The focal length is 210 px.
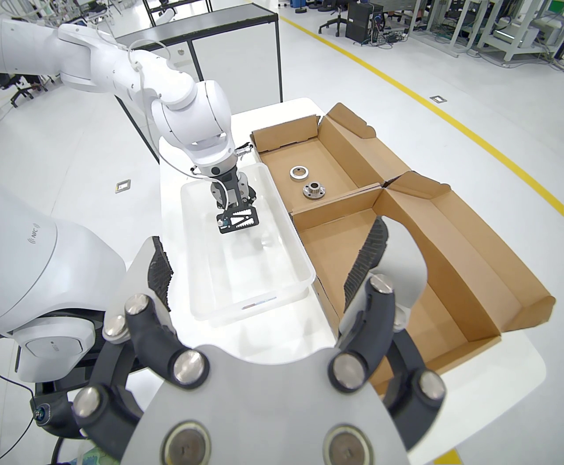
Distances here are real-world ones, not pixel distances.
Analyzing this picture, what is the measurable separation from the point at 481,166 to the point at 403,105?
0.914m

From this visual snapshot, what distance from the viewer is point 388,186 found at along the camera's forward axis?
0.455m

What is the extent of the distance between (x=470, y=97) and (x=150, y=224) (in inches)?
119.76

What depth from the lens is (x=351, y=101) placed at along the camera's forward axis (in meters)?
2.043

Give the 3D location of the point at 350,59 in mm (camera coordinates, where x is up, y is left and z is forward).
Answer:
(2097, -1001, 2612)

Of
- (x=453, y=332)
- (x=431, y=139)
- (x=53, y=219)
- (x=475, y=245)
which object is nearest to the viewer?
(x=453, y=332)

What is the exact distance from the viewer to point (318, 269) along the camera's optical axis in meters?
0.428

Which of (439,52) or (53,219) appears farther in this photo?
(439,52)

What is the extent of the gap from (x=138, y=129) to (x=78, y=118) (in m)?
2.269

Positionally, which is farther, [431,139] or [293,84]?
[293,84]

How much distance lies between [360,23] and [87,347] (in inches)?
162.93

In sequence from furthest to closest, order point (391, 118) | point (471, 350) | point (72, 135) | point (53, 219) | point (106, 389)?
point (72, 135) → point (391, 118) → point (53, 219) → point (471, 350) → point (106, 389)

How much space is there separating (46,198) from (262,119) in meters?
1.970

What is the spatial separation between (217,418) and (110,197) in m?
1.885

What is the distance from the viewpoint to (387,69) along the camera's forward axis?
7.832 ft

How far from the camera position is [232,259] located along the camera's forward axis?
1.519 feet

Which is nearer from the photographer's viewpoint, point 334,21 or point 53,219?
point 53,219

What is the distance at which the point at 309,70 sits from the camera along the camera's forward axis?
2.538 m

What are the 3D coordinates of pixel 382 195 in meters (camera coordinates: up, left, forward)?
(0.063, -0.240, 0.461)

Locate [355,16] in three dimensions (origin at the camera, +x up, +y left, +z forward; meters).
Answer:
(2.894, -1.169, 2.778)

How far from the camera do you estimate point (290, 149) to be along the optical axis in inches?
25.71

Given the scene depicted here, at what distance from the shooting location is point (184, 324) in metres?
0.395

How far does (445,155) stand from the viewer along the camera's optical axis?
1510mm
